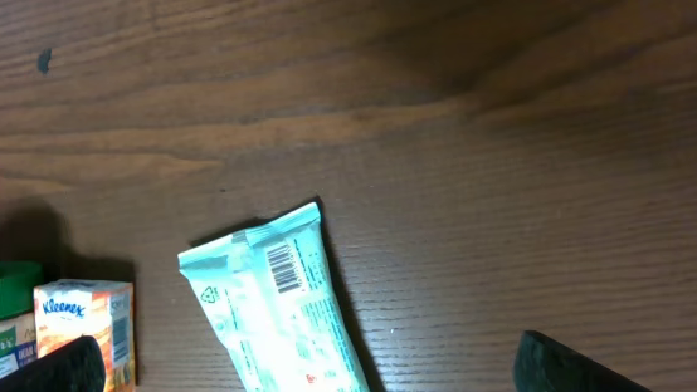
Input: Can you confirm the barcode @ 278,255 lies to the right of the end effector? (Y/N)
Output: N
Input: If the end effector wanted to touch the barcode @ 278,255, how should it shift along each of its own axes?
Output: 0.5 in to the left, then 1.3 in down, then 4.6 in forward
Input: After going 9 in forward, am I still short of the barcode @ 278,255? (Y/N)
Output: N
